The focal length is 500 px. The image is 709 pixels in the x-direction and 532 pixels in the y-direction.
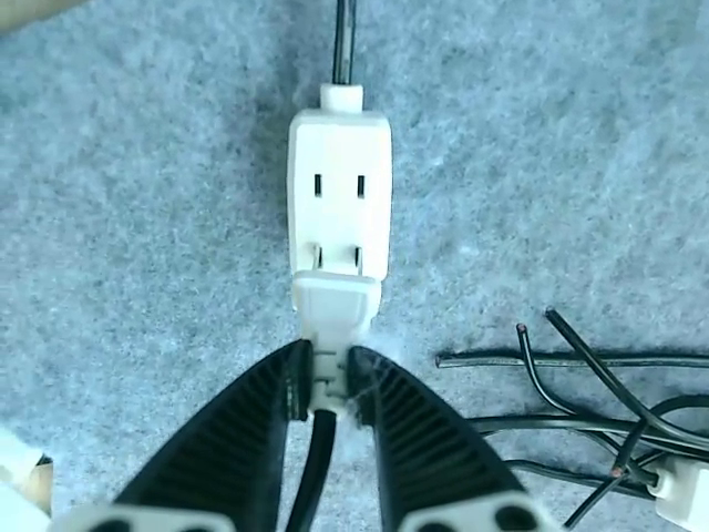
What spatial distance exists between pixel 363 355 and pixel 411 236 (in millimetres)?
54

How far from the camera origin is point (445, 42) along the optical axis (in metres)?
0.143

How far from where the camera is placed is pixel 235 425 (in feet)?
0.316

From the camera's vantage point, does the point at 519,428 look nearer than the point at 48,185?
No

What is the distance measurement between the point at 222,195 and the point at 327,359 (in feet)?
0.210

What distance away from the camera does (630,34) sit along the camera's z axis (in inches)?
5.78

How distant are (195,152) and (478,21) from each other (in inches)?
3.53

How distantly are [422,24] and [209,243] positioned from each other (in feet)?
0.300

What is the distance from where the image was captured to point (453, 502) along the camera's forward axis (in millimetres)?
81

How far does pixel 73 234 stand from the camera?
0.155m

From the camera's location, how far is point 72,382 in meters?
0.175

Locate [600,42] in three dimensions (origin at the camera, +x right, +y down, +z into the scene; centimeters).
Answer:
(6.9, -6.6, 14.7)

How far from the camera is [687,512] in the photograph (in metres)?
0.198

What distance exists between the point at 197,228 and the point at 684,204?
16.1 cm

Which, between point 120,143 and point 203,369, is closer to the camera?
point 120,143

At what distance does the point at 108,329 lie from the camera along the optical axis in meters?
0.168

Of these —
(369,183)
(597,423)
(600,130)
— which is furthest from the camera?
(597,423)

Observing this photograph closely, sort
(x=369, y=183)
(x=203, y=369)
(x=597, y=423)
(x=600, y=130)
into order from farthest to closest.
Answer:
(x=597, y=423) → (x=203, y=369) → (x=600, y=130) → (x=369, y=183)

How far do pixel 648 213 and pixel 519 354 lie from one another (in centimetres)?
6.6

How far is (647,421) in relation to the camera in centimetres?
19.2

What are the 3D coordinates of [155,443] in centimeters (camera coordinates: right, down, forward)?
(-7.9, 6.6, 18.8)

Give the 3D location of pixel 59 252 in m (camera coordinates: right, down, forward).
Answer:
(-0.096, -0.005, 0.157)

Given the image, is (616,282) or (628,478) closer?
(616,282)
